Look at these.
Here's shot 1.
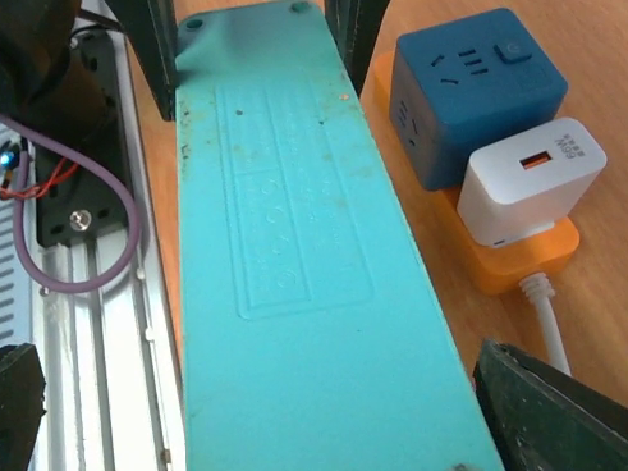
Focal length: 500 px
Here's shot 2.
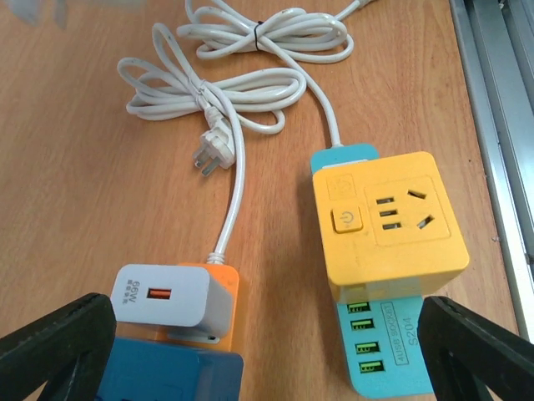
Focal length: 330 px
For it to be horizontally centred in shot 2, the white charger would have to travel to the right.
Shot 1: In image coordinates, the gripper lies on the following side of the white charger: left.
